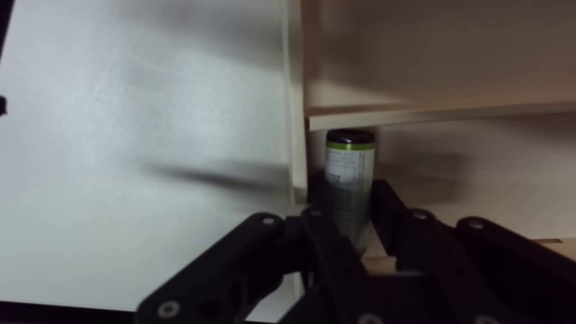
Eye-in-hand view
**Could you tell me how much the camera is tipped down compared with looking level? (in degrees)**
75

